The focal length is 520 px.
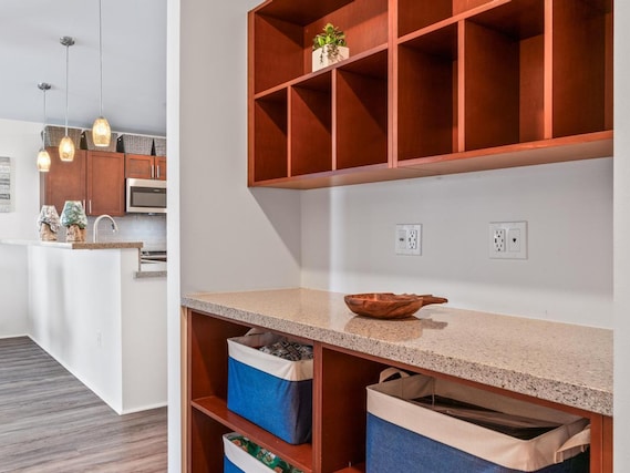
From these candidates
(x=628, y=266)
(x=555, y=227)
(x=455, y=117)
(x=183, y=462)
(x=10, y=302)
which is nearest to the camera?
(x=628, y=266)

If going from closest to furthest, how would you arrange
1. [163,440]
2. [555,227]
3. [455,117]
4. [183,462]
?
[555,227] → [455,117] → [183,462] → [163,440]

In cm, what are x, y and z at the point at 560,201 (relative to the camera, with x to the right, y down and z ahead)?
(63, -9, 132)

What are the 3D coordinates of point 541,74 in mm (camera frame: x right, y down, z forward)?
(606, -432, 1388)

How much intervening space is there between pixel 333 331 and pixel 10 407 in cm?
310

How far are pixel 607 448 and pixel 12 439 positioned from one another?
3.06 m

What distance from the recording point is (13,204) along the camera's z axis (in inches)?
224

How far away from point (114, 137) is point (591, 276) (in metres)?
5.94

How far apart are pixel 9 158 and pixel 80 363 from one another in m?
2.86

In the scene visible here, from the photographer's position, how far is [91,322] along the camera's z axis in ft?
12.3

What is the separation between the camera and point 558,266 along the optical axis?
4.34 ft

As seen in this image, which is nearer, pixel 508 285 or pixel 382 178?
pixel 508 285

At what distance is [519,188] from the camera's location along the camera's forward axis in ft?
4.64

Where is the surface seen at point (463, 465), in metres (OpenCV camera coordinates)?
(0.27, 0.42, 0.95)

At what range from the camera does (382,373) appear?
4.16ft

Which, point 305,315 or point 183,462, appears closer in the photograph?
point 305,315

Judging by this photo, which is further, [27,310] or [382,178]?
[27,310]

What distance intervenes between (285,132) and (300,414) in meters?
1.10

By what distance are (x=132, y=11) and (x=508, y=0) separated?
2.56 meters

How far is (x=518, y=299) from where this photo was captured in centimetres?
141

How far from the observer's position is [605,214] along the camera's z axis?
123 centimetres

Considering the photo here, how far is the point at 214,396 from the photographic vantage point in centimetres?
186

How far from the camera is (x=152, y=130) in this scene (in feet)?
20.7
